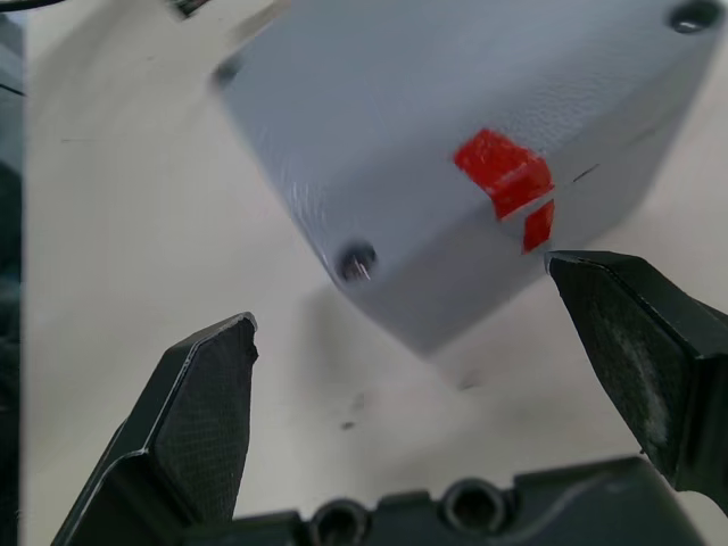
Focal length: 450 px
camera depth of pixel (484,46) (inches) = 3.1
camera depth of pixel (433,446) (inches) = 4.3
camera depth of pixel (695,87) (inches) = 3.2
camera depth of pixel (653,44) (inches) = 2.8
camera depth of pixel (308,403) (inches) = 4.7
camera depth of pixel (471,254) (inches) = 3.3
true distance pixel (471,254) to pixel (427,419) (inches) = 2.0
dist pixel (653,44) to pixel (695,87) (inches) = 0.8
